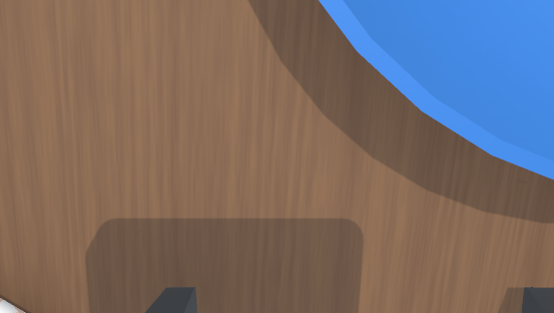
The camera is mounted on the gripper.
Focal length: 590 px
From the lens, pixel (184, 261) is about 0.143 m away.
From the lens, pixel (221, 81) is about 0.130 m away.
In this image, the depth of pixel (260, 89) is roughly 0.130 m.
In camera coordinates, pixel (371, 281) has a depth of 0.143 m.
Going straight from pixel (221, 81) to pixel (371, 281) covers 0.060 m.
